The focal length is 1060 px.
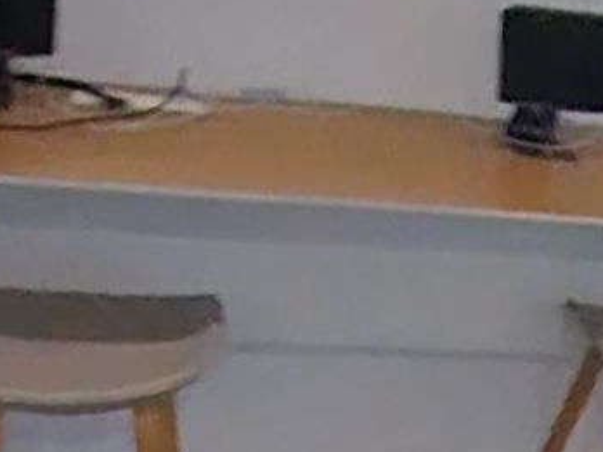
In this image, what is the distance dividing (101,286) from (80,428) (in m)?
0.286

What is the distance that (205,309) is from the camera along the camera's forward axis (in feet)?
5.635

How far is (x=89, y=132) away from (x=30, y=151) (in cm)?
10.3

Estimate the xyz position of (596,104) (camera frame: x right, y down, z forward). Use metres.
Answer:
(0.518, -0.213, 1.852)

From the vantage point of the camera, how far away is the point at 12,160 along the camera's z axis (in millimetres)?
1747

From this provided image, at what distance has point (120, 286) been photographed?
1826 millimetres

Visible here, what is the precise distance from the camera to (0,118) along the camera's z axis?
1624 mm

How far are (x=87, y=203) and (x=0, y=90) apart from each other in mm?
257

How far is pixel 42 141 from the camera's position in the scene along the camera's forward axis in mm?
1720

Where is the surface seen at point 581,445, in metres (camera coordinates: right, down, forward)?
(0.542, 0.426, 2.016)

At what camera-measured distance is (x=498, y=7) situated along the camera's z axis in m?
1.832

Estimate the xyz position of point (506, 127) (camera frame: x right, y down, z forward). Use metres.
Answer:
(0.375, -0.181, 1.939)

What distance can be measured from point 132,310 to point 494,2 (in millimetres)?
797

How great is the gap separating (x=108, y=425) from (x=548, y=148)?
36.98 inches

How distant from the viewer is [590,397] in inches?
76.05

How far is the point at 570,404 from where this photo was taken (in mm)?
2026

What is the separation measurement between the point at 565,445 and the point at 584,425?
9.4 cm

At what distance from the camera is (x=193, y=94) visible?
1762mm
